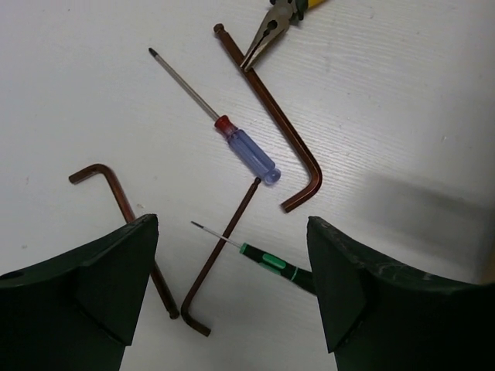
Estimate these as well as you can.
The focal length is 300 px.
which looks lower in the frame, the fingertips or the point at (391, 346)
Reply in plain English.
The point at (391, 346) is lower in the frame.
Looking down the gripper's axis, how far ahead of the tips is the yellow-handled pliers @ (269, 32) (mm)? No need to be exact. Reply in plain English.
Approximately 192mm.
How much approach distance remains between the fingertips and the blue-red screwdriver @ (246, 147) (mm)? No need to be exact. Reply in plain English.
Roughly 114mm.
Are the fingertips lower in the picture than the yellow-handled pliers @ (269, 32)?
Yes.
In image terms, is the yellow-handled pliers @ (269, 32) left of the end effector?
no
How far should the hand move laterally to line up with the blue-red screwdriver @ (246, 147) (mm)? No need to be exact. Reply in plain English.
Just about 9mm to the right.
